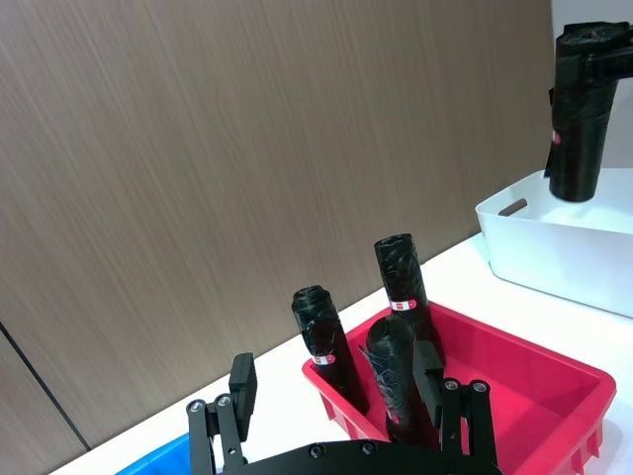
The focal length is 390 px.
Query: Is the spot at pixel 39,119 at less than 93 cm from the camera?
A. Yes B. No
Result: A
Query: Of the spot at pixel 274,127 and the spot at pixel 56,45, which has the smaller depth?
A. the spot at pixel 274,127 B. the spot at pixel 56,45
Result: B
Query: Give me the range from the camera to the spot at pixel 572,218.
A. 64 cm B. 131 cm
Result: A
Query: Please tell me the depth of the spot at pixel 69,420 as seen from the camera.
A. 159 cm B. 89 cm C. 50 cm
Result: C
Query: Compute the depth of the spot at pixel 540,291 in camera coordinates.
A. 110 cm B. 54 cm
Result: B
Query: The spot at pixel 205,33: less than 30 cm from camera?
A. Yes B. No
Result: B
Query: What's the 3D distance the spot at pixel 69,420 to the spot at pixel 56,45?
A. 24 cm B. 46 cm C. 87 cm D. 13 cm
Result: B
